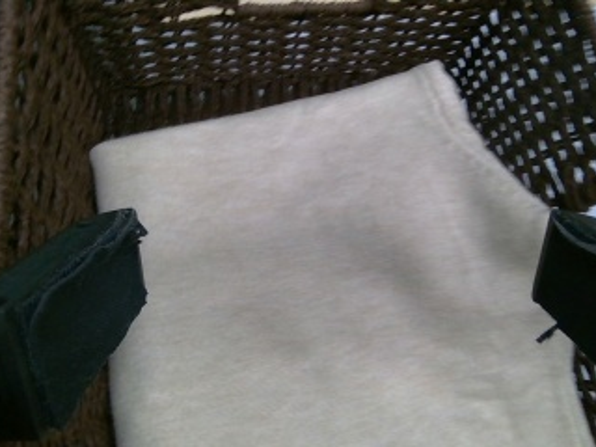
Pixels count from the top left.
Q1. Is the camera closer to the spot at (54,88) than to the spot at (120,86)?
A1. Yes.

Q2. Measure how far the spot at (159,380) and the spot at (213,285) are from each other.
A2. 1.8 inches.

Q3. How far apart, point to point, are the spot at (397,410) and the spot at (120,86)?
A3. 9.9 inches.

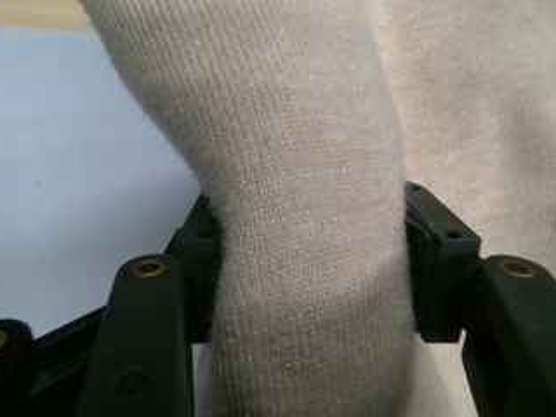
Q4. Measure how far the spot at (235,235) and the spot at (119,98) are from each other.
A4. 8.6 inches.

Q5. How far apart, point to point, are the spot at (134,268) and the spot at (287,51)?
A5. 2.1 inches.

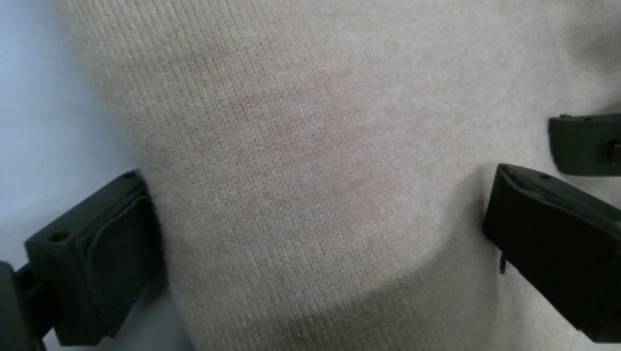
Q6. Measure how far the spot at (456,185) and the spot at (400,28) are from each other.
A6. 1.8 inches.

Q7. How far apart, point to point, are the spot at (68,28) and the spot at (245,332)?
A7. 2.9 inches.

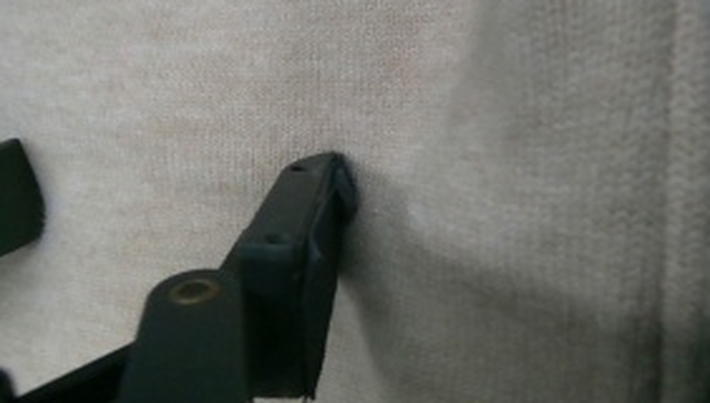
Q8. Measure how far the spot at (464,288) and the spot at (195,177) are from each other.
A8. 2.2 inches.

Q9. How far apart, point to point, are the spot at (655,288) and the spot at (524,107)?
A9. 1.0 inches.

